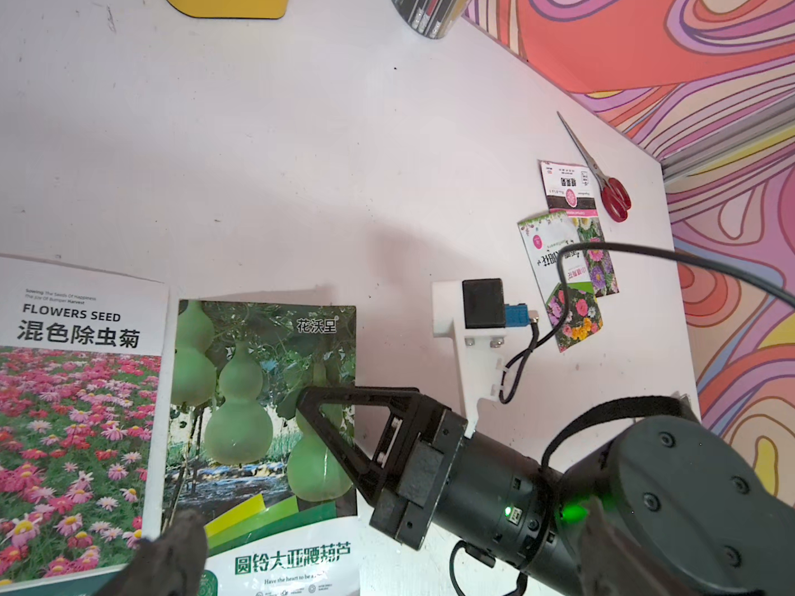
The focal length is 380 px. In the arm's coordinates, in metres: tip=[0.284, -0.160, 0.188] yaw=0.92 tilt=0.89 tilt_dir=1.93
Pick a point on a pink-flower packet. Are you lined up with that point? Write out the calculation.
Pink-flower packet: at (3, 443)
Going straight down, the gripper lands at: (236, 469)
Offset right in the picture: about -0.110 m
Offset up in the picture: about 0.018 m
Picture right, in the arm's axes = (cos(yaw), sin(yaw)) = (cos(0.92), sin(0.92)) = (0.606, 0.796)
Picture up, in the arm's axes = (-sin(yaw), cos(yaw)) = (-0.796, 0.606)
Move = offset right * picture right + offset up * picture up = -0.110 * (0.606, 0.796) + 0.018 * (-0.796, 0.606) = (-0.081, -0.077) m
New position = tip + move = (0.284, -0.160) + (-0.081, -0.077) = (0.203, -0.237) m
Length of the move = sqrt((-0.081)^2 + (-0.077)^2) = 0.112 m
Lined up (within 0.02 m)? 0.112 >= 0.02, so no
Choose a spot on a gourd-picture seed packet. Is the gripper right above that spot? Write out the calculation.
Gourd-picture seed packet: at (253, 432)
Going straight down, the gripper lands at: (236, 469)
Offset right in the picture: about 0.008 m
Offset up in the picture: about 0.021 m
Picture right, in the arm's axes = (cos(yaw), sin(yaw)) = (cos(0.92), sin(0.92)) = (0.606, 0.796)
Picture up, in the arm's axes = (-sin(yaw), cos(yaw)) = (-0.796, 0.606)
Move = offset right * picture right + offset up * picture up = 0.008 * (0.606, 0.796) + 0.021 * (-0.796, 0.606) = (-0.012, 0.019) m
New position = tip + move = (0.284, -0.160) + (-0.012, 0.019) = (0.272, -0.141) m
Length of the move = sqrt((-0.012)^2 + 0.019^2) = 0.022 m
Lined up (within 0.02 m)? 0.022 >= 0.02, so no
